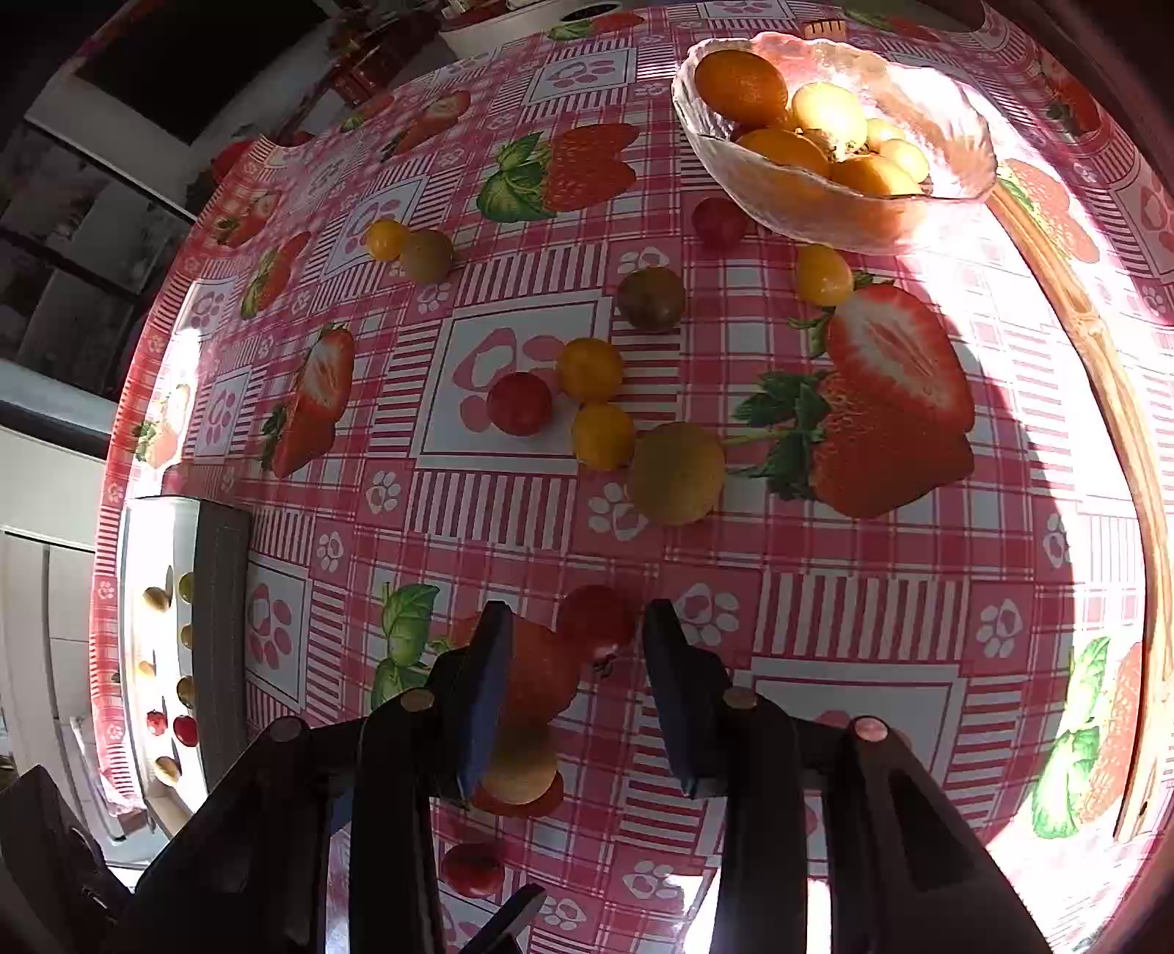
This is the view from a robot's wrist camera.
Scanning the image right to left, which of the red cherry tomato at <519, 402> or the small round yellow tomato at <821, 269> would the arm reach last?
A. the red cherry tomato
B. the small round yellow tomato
A
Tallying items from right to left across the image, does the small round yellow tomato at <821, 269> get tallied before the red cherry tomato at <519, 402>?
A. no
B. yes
B
